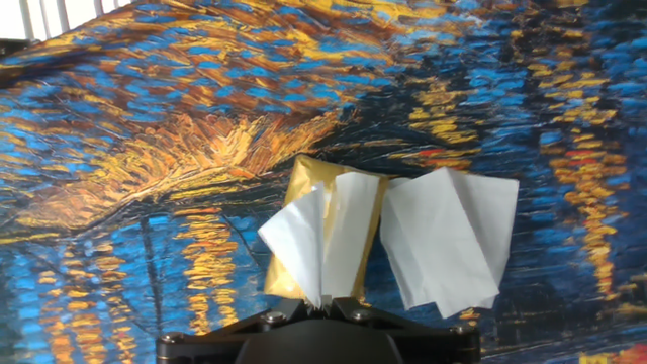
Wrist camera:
Q1. Distance of the surface at (442, 187) from the lens, in meters?
A1. 0.432

Q2. What is the distance between the surface at (246, 212) and the surface at (623, 110), measured point to point, in meters?
A2. 0.387

Q3. Tell me the distance from the camera to the surface at (246, 212). Measure in meters.
A3. 0.465

Q4. How far into the scene is the surface at (176, 327), counting from the camera, in meters?
A4. 0.470

